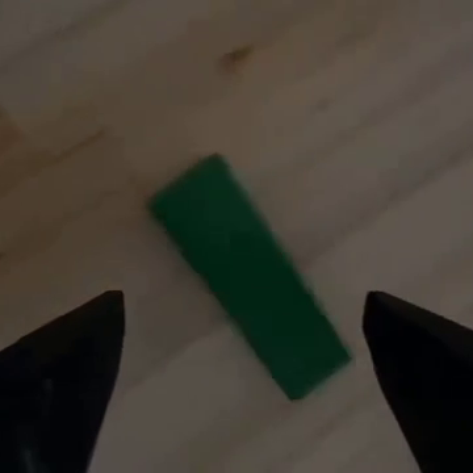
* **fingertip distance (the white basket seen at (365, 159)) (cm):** no white basket visible
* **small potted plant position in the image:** not in frame
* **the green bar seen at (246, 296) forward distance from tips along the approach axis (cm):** 2
